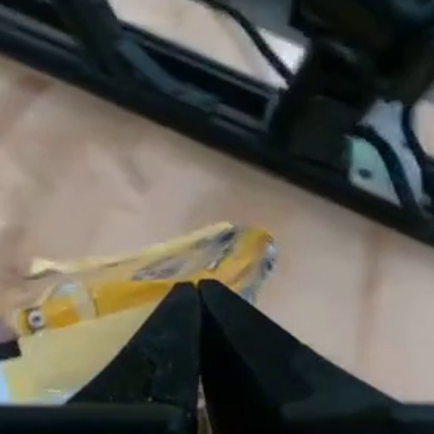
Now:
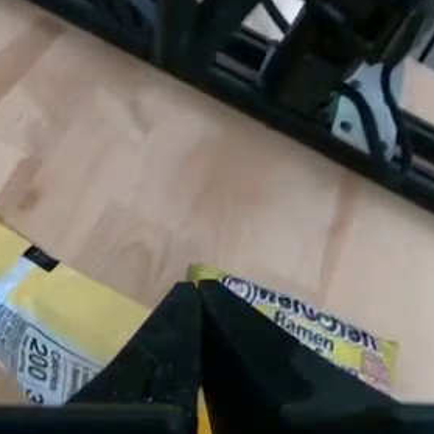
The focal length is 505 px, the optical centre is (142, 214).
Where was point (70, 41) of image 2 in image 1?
[56, 96]
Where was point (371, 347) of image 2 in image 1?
hidden
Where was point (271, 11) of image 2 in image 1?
[268, 56]
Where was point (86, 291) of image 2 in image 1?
hidden
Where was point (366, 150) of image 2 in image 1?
[392, 198]
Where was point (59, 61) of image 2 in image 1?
[44, 118]
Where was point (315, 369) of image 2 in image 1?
on the gripper
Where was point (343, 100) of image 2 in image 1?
[358, 145]
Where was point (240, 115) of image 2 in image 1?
[246, 167]
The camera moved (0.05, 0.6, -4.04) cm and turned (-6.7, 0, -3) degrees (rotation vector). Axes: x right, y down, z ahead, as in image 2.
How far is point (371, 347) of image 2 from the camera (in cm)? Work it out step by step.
Same point in image 1: hidden, so can't triangulate
Depth by eye: about 26.9 cm
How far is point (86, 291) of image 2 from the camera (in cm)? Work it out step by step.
Same point in image 1: hidden, so can't triangulate
Depth by eye: about 13.2 cm
